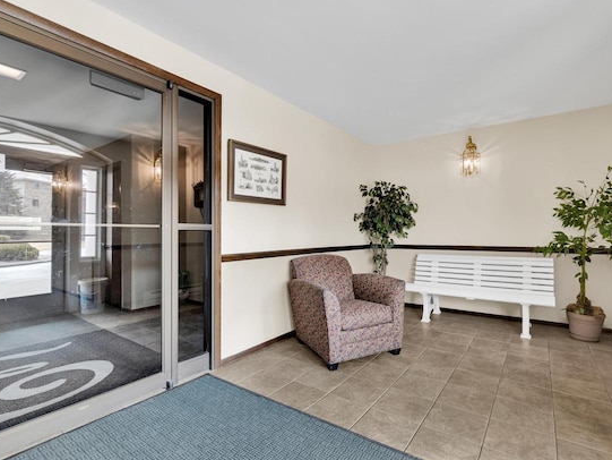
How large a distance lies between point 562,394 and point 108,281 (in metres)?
3.19

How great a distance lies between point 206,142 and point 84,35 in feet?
3.20

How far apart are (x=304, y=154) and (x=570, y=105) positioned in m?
2.91

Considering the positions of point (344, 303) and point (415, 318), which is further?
point (415, 318)

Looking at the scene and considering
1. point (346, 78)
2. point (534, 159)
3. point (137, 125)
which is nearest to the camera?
point (137, 125)

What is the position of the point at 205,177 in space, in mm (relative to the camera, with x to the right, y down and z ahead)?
(-815, -426, 2622)

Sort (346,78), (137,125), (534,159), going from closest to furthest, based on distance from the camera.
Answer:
1. (137,125)
2. (346,78)
3. (534,159)

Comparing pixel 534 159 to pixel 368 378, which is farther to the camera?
pixel 534 159

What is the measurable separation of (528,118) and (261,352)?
400cm

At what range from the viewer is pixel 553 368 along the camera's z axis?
262 centimetres

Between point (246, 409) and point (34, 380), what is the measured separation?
1.21m

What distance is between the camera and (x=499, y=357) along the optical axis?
113 inches

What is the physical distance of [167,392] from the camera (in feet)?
7.33

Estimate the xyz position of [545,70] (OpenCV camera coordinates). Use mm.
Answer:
(2015, -1334, 2691)

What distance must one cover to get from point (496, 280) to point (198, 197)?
349 cm

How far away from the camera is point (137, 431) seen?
1816mm

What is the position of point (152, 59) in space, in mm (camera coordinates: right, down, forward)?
(-1062, -1175, 2239)

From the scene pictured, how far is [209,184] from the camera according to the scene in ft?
8.63

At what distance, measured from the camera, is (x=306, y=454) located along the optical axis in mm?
1633

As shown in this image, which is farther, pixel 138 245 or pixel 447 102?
pixel 447 102

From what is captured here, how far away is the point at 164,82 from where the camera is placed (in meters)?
2.31

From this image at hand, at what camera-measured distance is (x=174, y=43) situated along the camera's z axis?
2.36m

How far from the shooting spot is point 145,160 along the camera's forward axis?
229 cm
